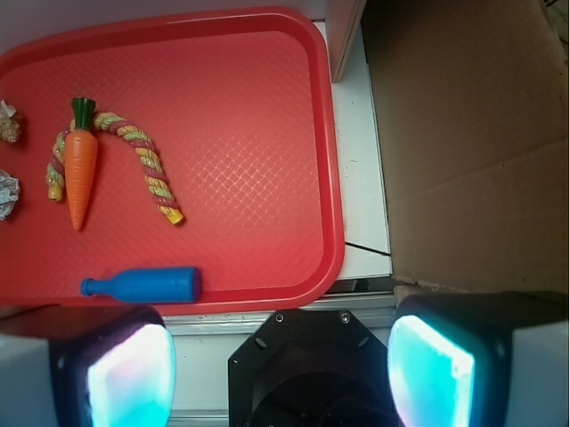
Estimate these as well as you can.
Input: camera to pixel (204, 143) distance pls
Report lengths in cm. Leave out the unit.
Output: 29.5
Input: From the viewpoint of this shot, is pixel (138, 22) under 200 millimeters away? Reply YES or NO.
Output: NO
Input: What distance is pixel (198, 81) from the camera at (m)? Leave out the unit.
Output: 0.300
